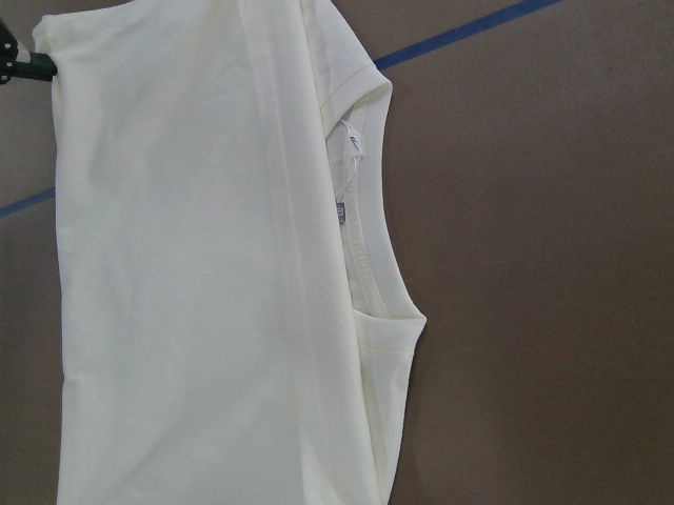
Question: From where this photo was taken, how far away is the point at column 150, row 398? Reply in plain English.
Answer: 38.5cm, roughly.

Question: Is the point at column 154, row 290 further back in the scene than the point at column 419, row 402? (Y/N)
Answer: Y

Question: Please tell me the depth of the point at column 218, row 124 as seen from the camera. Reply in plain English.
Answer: Somewhere near 40.3cm.

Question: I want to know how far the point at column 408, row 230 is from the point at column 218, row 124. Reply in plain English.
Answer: Around 19.0cm.

